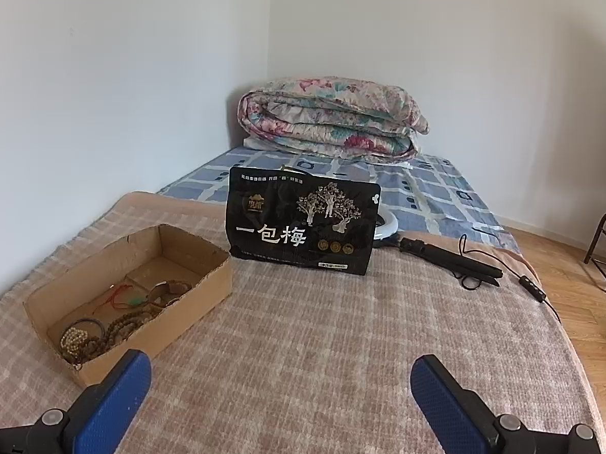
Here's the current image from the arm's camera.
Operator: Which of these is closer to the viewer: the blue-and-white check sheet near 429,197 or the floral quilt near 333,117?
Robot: I'd say the blue-and-white check sheet.
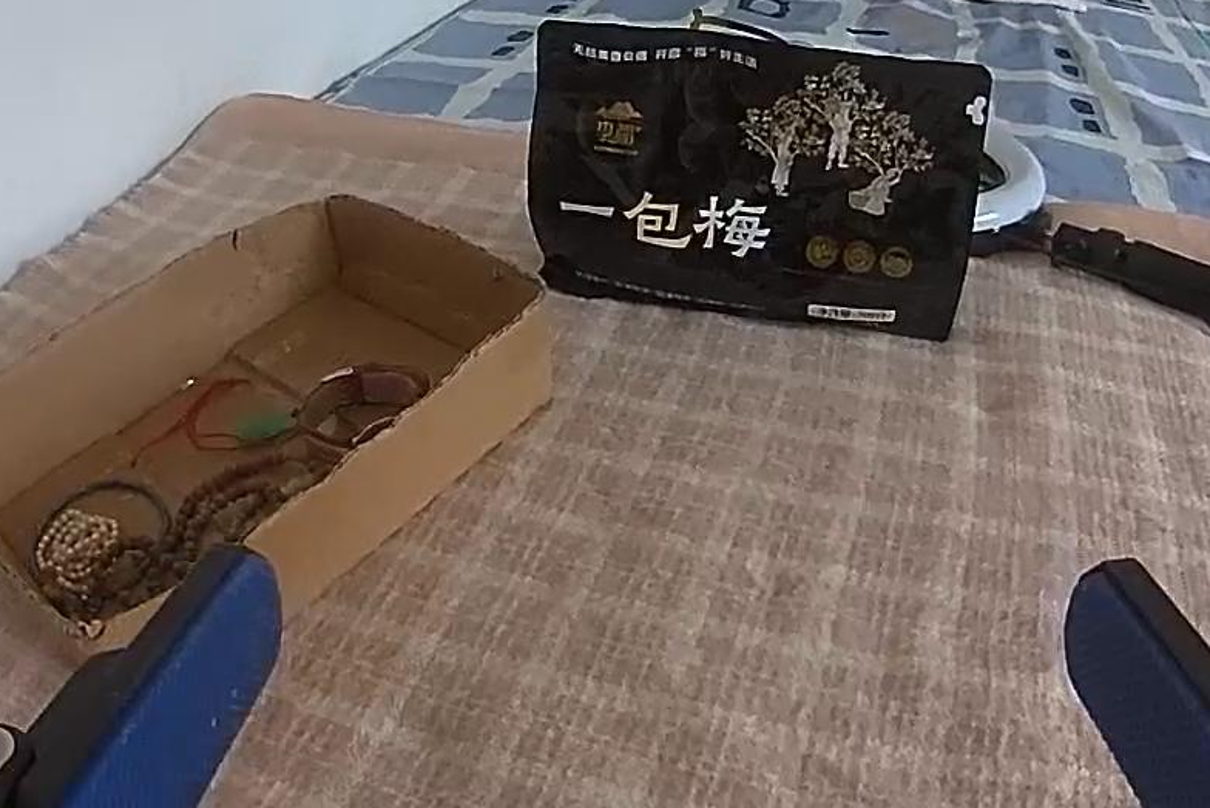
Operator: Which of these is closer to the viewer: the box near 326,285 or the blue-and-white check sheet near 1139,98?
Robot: I'd say the box.
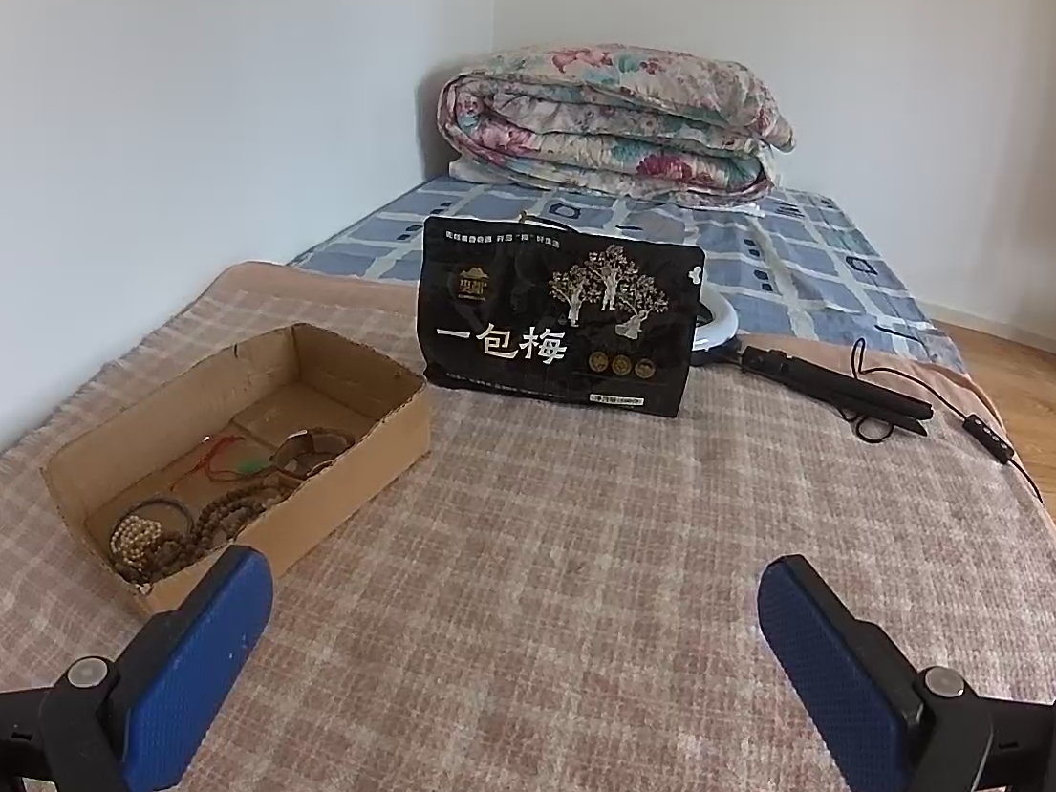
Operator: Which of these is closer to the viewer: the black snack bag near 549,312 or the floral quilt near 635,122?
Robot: I'd say the black snack bag.
